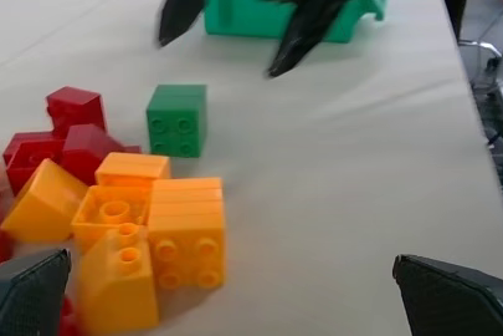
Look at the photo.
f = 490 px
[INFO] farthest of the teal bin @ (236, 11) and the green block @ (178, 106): The teal bin.
